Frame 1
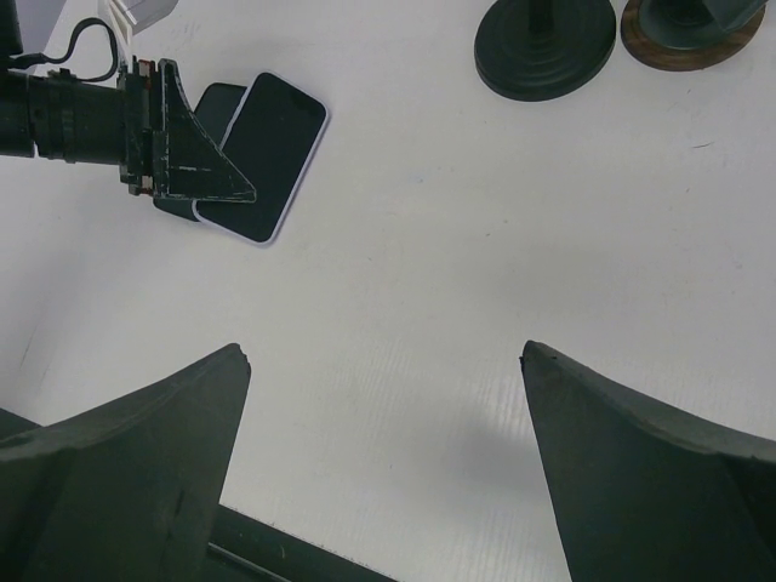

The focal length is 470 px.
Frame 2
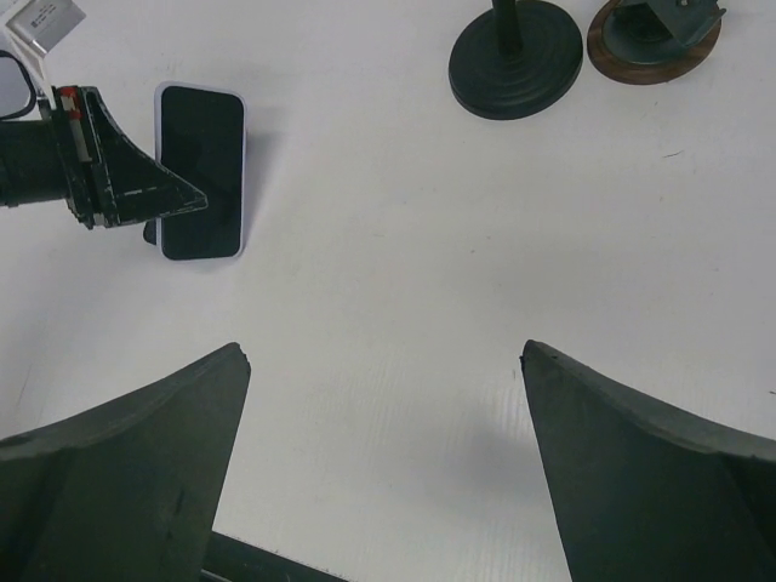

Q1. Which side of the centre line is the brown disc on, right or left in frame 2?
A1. right

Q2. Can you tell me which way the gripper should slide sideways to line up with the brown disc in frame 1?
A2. right

